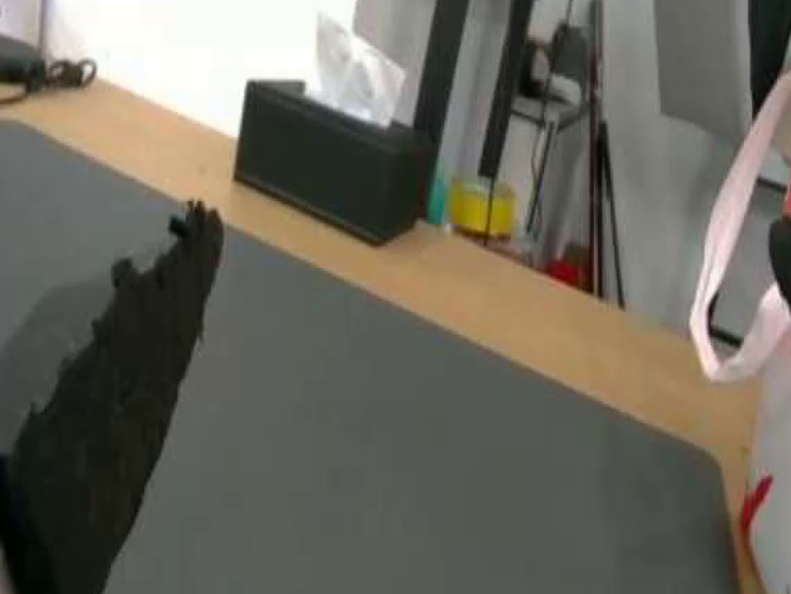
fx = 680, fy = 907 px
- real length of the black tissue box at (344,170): 23.0 centimetres.
